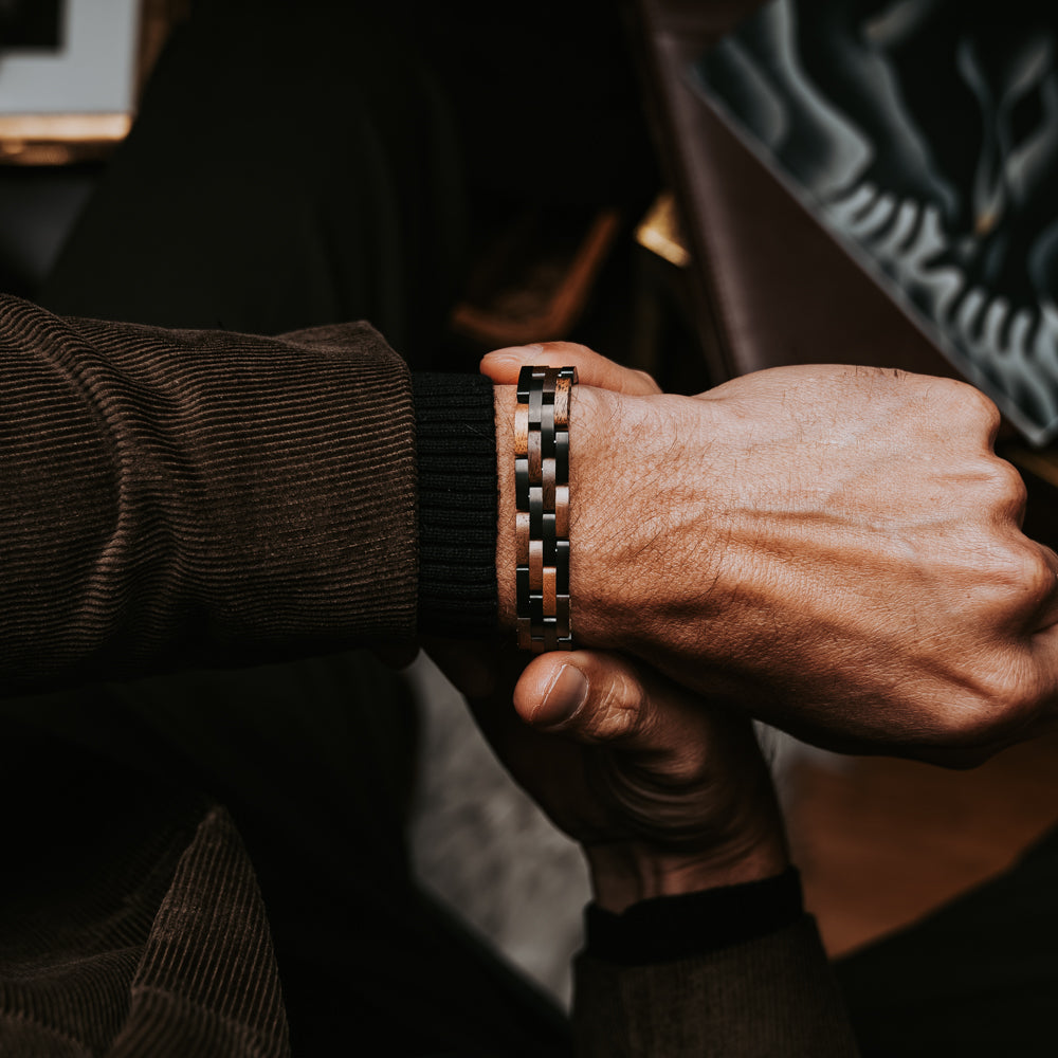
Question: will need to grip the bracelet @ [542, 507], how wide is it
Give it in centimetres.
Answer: 1.2 centimetres

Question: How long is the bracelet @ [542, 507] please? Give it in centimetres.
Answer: 7.1 centimetres

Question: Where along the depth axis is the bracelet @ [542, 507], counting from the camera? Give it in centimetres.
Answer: 35.8 centimetres

